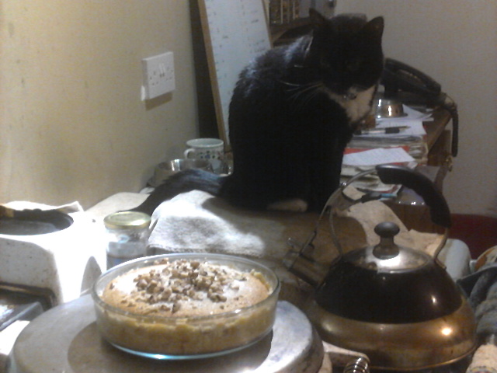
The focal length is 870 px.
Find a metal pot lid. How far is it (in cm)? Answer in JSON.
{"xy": [388, 253], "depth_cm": 121.3}
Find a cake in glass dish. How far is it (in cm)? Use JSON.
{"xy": [185, 305], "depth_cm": 102.5}
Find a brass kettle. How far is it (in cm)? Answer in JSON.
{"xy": [389, 291], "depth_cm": 116.7}
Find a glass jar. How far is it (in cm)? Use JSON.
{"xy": [126, 236], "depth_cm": 135.5}
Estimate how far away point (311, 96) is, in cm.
165.6
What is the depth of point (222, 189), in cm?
162.4
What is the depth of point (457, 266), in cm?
155.6
